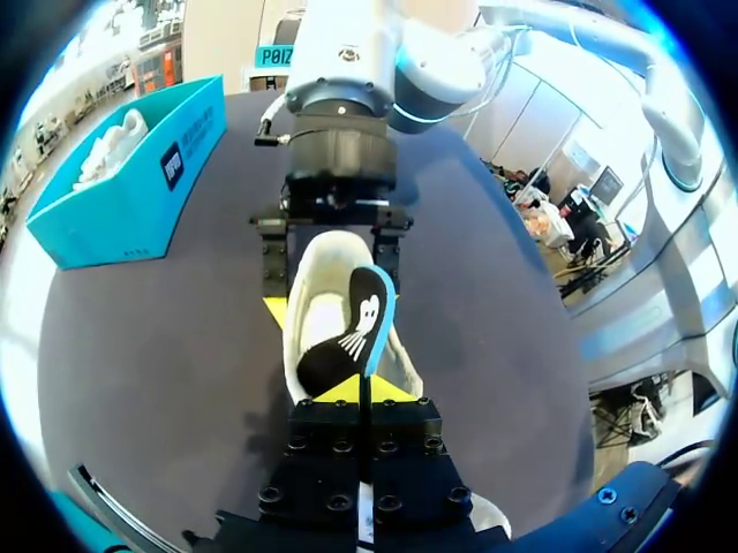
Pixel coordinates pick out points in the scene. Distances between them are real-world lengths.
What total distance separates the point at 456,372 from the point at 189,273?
333mm

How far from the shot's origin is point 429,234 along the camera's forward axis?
13.60 inches

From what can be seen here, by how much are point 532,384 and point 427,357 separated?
0.570 feet

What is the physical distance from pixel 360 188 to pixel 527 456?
0.36m

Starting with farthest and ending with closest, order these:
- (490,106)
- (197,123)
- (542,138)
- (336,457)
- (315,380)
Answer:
(542,138)
(490,106)
(197,123)
(315,380)
(336,457)

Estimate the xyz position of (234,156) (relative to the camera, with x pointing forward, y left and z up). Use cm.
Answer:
(35.5, 24.2, 23.1)

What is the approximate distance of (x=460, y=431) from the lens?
0.22m

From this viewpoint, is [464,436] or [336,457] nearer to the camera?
[336,457]

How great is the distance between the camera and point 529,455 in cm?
20.6

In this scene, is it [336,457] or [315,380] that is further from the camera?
[315,380]

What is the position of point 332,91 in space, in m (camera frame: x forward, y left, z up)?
(0.140, 0.025, 0.143)

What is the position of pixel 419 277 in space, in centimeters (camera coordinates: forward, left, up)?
(30.4, -6.6, 0.7)

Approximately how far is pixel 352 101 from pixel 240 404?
0.913 feet

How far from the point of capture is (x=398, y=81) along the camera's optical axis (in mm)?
197

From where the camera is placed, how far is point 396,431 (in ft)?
0.23

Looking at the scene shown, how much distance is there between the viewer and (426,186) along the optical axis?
408mm

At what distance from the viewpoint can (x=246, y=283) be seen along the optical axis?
0.816 feet

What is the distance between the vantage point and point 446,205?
1.288 feet

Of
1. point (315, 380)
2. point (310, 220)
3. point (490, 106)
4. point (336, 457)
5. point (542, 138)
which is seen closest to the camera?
point (336, 457)

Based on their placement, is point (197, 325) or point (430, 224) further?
point (430, 224)

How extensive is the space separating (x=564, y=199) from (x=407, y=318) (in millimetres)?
2519

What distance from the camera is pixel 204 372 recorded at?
0.627 feet

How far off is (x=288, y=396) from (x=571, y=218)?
2.58 metres
